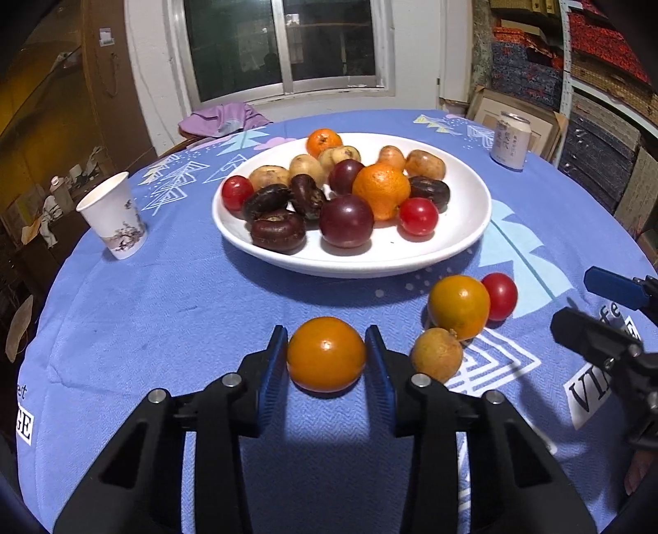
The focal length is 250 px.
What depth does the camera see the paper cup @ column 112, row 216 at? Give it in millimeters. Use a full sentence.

From where the picture was taken, the paper cup @ column 112, row 216 is about 190 mm away.

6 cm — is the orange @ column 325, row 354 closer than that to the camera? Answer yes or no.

No.

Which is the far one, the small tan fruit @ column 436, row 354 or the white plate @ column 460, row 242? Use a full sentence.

Between the white plate @ column 460, row 242 and the small tan fruit @ column 436, row 354, the one that lies farther from the camera is the white plate.

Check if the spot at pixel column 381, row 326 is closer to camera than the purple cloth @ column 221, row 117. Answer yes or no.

Yes.

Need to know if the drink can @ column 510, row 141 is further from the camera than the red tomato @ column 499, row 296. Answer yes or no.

Yes.

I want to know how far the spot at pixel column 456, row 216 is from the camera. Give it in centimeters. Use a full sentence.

The spot at pixel column 456, row 216 lies at roughly 20.2 cm from the camera.

